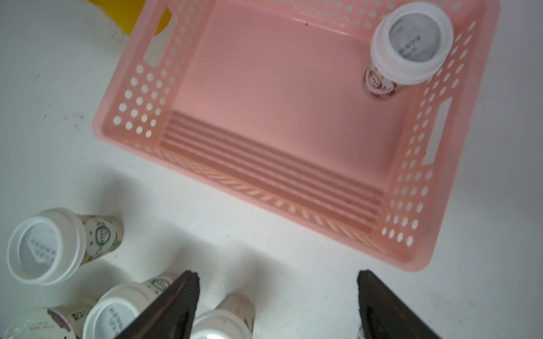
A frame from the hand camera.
pixel (96, 199) rearward offset from pixel (383, 299) (cm) = 21
pixel (291, 283) depth (from camera) (cm) = 25
pixel (437, 84) / pixel (413, 129) distance (cm) = 5
depth to pixel (413, 129) (cm) = 24
distance from camera to pixel (218, 250) (cm) = 26
